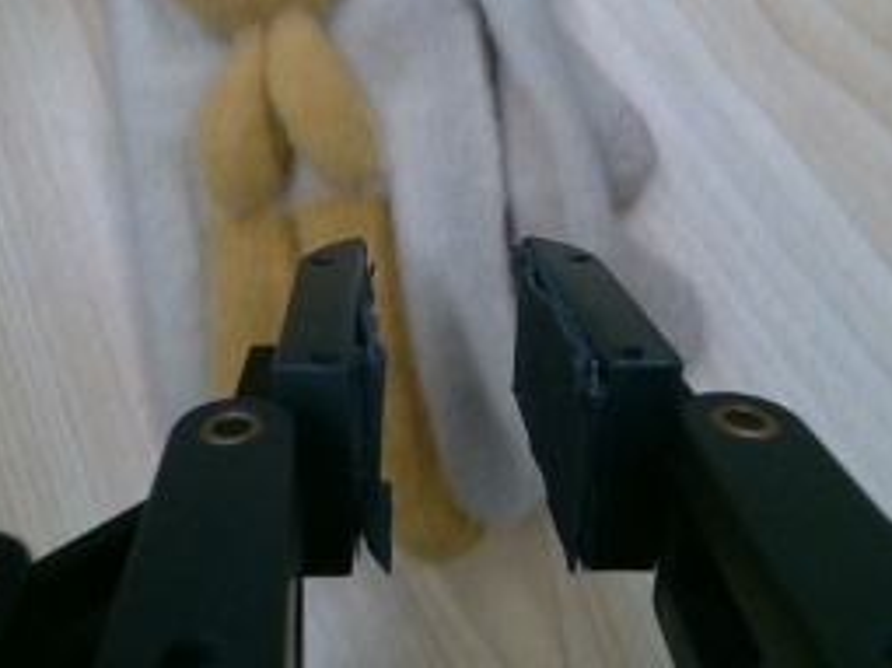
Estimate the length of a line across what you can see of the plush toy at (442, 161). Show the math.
Actual size ≈ 11.2 cm
Edge pixels: (132, 212), (646, 129)
Size in pixels = √((646 - 132)² + (212 - 129)²) = 521 px
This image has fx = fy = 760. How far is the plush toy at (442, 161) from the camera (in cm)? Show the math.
Depth = focal length × actual size / size in pixels = 760 × 11.2 / 521 = 16.3 cm
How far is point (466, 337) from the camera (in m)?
0.132
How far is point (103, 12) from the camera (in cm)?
18.8
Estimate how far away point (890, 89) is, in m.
0.164
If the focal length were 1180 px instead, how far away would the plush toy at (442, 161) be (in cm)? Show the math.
Depth = focal length × actual size / size in pixels = 1180 × 11.2 / 521 = 25.4 cm
